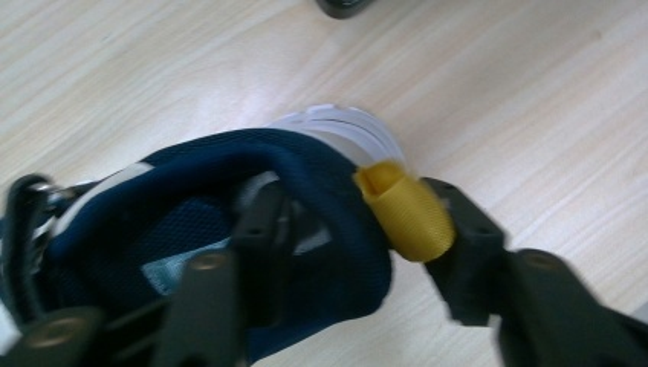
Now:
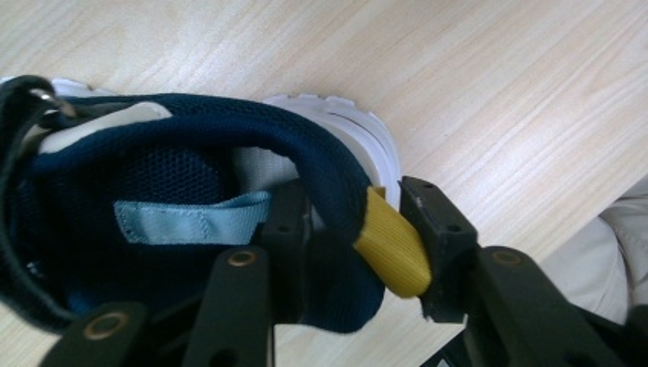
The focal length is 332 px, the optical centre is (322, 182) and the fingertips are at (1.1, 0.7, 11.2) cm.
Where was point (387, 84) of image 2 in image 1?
[430, 158]
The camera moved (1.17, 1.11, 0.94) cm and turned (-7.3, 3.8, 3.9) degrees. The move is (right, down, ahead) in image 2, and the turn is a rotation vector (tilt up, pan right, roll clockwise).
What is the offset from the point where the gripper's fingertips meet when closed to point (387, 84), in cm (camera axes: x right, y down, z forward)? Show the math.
Match in image 1: (430, 158)
Lens distortion: small
Corrected for the turn = (430, 158) rotated by (7.3, -3.8, -3.9) degrees = (405, 109)
Disparity in y = 109 - 84 = 25 px
Pixels from centre = 109 - 182 = -73 px
Depth = (focal length * move down - pixels from centre * move ahead) / disparity = (332 * 1.11 - (-73) * 0.94) / 25 = (368.52 - (-68.62)) / 25 = 437.14 / 25 = 17.5 cm
Right of the camera = (x - centre x) * depth / focal length = (387 - 322) * 17.5 / 332 = 3.4 cm
Down from the camera = (y - centre y) * depth / focal length = (84 - 182) * 17.5 / 332 = -5.2 cm
Offset = (right, down, depth) - fingertips = (3.4, -5.2, 17.5) - (1.1, 0.7, 11.2) = (2.3, -5.9, 6.3) cm
Between the fingers? no
